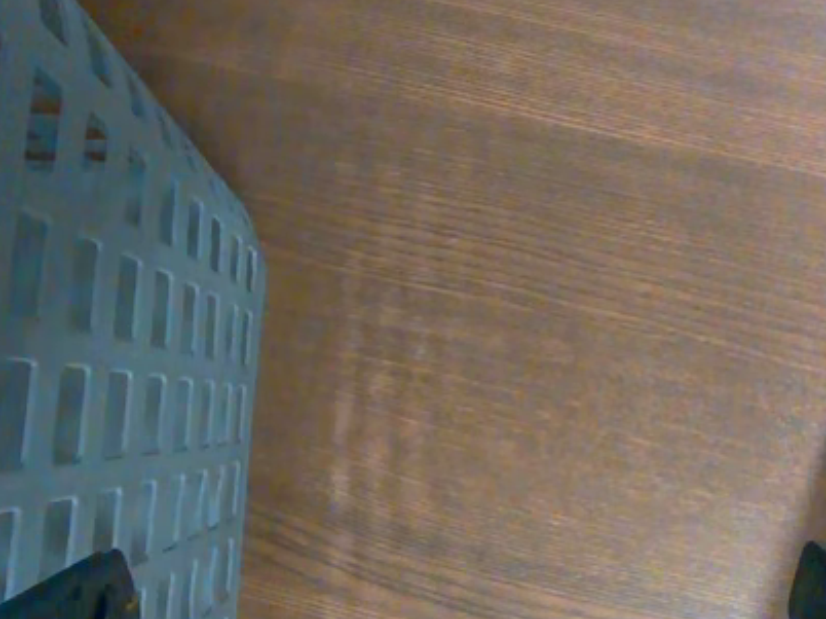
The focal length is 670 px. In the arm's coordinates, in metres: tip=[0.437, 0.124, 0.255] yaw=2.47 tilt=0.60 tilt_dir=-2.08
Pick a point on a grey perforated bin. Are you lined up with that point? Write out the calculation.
Grey perforated bin: at (40, 434)
Spot straight below the gripper: (519, 478)
Gap right in the picture ~ -0.114 m
Gap up in the picture ~ 0.020 m
Picture right, in the arm's axes = (cos(yaw), sin(yaw)) = (cos(2.47), sin(2.47)) = (-0.783, 0.622)
Picture up, in the arm's axes = (-sin(yaw), cos(yaw)) = (-0.622, -0.783)
Move = gap right * picture right + gap up * picture up = -0.114 * (-0.783, 0.622) + 0.020 * (-0.622, -0.783) = (0.077, -0.087) m
New position = tip + move = (0.437, 0.124) + (0.077, -0.087) = (0.514, 0.037) m
Distance to move = sqrt(0.077**2 + (-0.087)**2) = 0.116 m
Lined up (within 0.02 m)? 0.116 >= 0.02, so no
